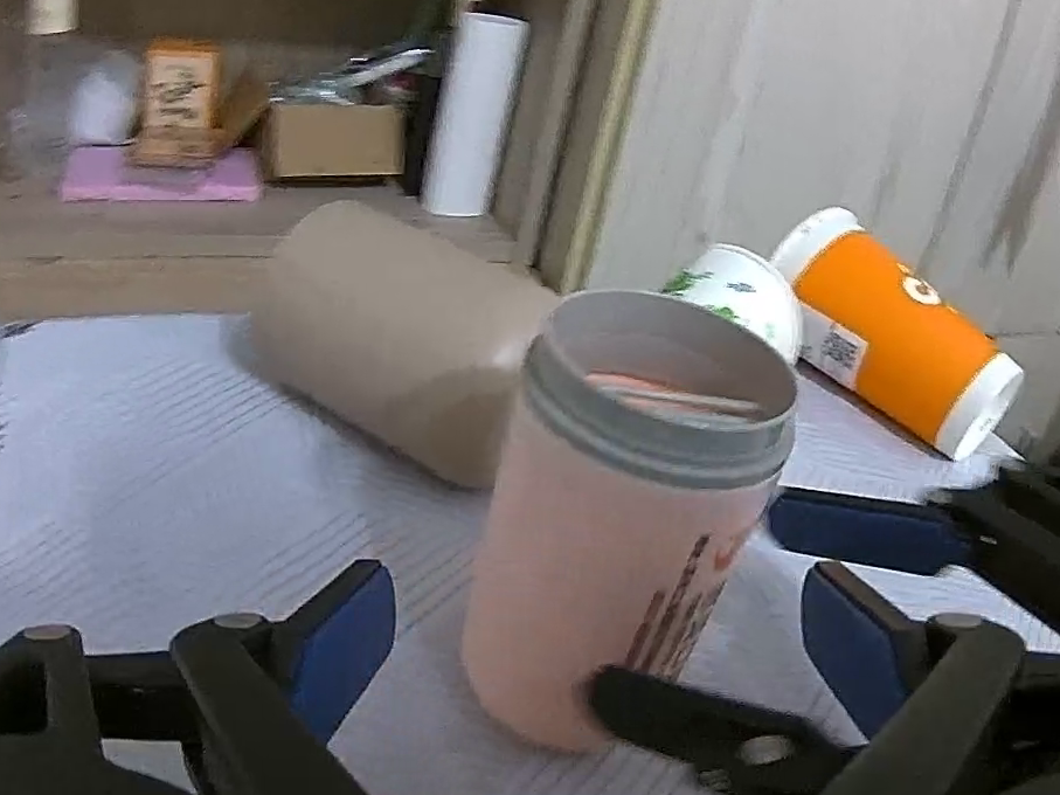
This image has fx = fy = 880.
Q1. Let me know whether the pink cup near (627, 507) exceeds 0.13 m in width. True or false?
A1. False

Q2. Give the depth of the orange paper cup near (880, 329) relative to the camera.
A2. 0.421 m

